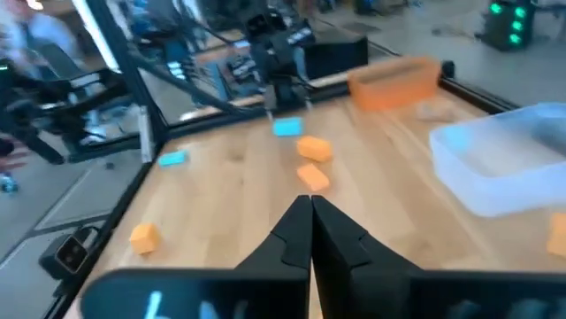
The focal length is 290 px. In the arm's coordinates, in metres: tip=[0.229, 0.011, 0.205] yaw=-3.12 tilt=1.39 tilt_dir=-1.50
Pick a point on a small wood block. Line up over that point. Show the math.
Small wood block: at (144, 238)
Where the gripper would land: below the image
Offset right in the image: about -0.275 m
Offset up in the image: about 0.219 m
Image right, in the arm's axes = (cos(yaw), sin(yaw)) = (cos(-3.12), sin(-3.12)) = (-1.000, -0.022)
Image up, in the arm's axes = (-sin(yaw), cos(yaw)) = (0.022, -1.000)
Move = offset right * image right + offset up * image up = -0.275 * (-1.000, -0.022) + 0.219 * (0.022, -1.000) = (0.280, -0.213) m
Target = tip + move = (0.229, 0.011) + (0.280, -0.213) = (0.509, -0.202) m
Distance to move = sqrt(0.280^2 + (-0.213)^2) = 0.352 m
Lined up before the move (within 0.02 m)? 0.352 >= 0.02, so no
